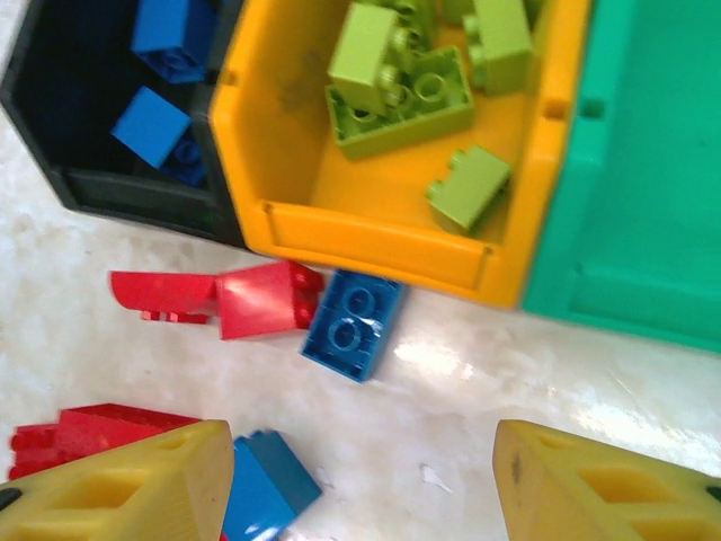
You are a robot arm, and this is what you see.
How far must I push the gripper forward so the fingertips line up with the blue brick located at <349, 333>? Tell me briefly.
Close to 10.3 centimetres.

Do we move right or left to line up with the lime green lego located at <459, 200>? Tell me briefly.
Right!

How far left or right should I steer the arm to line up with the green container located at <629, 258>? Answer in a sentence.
It comes to 11.2 centimetres to the right.

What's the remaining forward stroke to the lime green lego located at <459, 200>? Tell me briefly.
Something like 10.6 centimetres.

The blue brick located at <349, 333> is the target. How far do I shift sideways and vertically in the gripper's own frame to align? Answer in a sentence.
It's 0.5 centimetres to the left and 4.0 centimetres down.

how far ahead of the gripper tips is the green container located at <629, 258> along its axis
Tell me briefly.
9.9 centimetres along the approach axis.

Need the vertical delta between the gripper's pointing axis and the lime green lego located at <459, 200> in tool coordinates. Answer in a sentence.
Move 2.2 centimetres up.

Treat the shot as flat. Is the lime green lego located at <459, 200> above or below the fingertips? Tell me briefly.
The lime green lego located at <459, 200> appears above the fingertips in the shot.

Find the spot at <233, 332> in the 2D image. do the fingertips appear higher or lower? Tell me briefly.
In the 2D image, the fingertips appear lower than the spot at <233, 332>.

